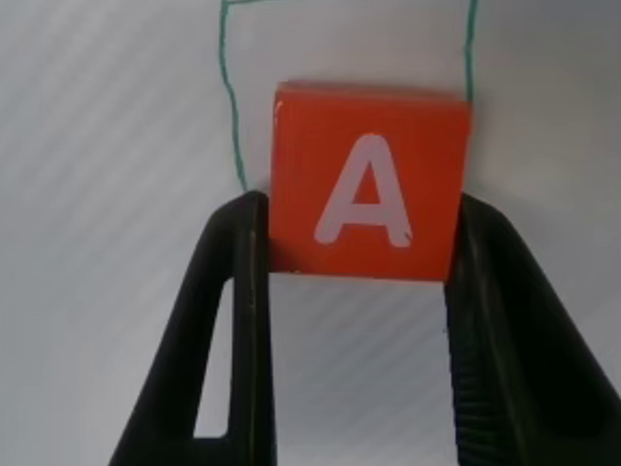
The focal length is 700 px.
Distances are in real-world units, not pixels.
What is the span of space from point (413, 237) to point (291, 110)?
0.093 feet

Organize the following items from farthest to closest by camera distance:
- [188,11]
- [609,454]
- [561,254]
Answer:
[561,254] > [188,11] > [609,454]

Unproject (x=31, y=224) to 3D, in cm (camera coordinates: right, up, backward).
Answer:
(-5.3, 0.2, -13.0)

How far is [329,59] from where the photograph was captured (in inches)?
4.68

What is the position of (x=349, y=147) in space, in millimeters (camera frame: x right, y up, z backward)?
(6, 13, -108)

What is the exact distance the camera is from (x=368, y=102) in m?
0.107

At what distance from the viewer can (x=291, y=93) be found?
4.28 inches

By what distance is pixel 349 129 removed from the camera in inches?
4.23

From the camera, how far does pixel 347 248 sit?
114 millimetres

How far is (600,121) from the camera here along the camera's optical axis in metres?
0.125

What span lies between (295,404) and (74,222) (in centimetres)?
6.0

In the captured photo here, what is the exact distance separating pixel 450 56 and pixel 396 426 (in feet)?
0.264

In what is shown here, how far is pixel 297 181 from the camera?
0.111 metres

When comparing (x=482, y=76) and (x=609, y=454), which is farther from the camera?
(x=482, y=76)

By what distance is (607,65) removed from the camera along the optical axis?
0.396ft

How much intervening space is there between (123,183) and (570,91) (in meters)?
0.081

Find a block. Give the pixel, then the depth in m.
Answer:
[364,183], 0.110 m
